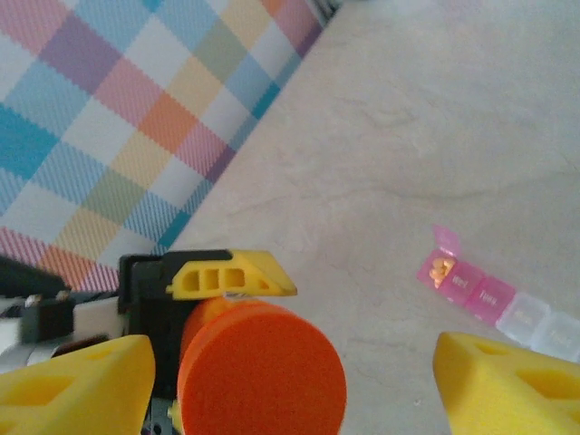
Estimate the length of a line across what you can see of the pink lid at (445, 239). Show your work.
Physical span ~ 3.4 cm
Edge pixels: (433, 233), (460, 248)
Span in pixels = sqrt((460 - 433)**2 + (248 - 233)**2) = 31 px
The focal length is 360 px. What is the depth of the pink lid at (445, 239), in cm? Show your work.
Distance = focal length * physical span / span in pixels = 360 * 3.4 / 31 = 39.5 cm
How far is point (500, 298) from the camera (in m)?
0.320
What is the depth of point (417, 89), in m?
0.518
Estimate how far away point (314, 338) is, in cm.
11.1
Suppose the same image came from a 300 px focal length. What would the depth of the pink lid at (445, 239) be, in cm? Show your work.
Distance = focal length * physical span / span in pixels = 300 * 3.4 / 31 = 32.9 cm
